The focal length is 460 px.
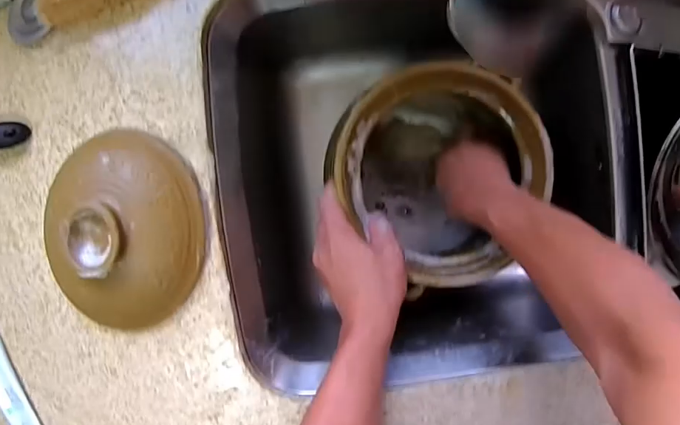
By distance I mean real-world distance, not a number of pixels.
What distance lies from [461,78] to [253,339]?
1.016ft

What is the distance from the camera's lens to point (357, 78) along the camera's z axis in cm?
58.4

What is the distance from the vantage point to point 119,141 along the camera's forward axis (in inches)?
14.10

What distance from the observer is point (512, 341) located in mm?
420

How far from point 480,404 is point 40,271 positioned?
1.481 ft

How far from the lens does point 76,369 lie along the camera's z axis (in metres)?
0.394

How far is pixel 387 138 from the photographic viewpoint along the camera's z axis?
1.892 feet

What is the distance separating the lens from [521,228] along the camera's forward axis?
343 millimetres

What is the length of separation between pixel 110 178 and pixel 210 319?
0.150 meters

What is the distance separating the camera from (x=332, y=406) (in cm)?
32.9

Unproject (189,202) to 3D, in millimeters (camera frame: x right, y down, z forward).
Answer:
(-123, -11, 360)

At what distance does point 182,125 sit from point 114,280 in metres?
0.139

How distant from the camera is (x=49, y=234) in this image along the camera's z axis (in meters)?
0.359

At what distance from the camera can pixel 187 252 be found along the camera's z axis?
359mm

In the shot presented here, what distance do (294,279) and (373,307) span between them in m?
0.198

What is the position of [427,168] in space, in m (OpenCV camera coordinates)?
(0.111, -0.057, 0.577)

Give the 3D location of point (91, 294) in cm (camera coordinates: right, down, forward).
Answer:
(-21.8, 6.1, 34.9)
